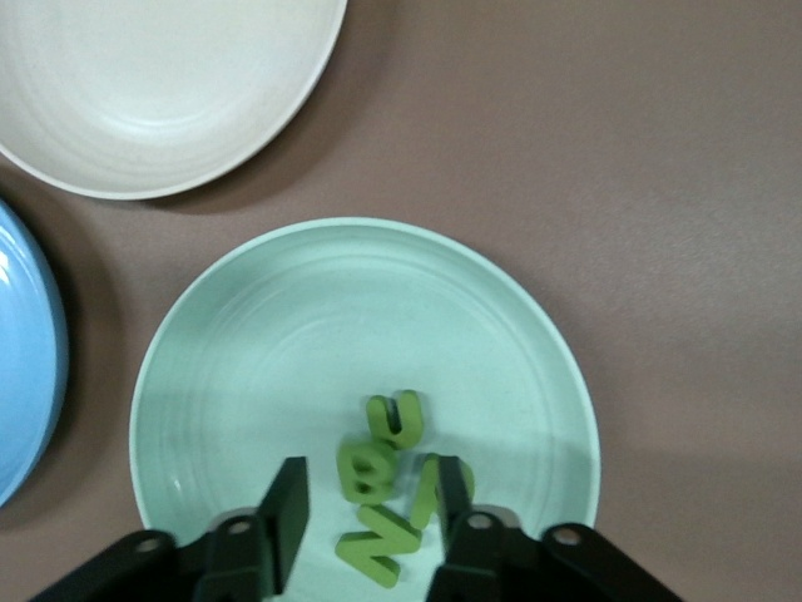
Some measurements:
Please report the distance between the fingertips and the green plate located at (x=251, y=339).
3.7 in

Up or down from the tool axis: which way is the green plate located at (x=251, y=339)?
up

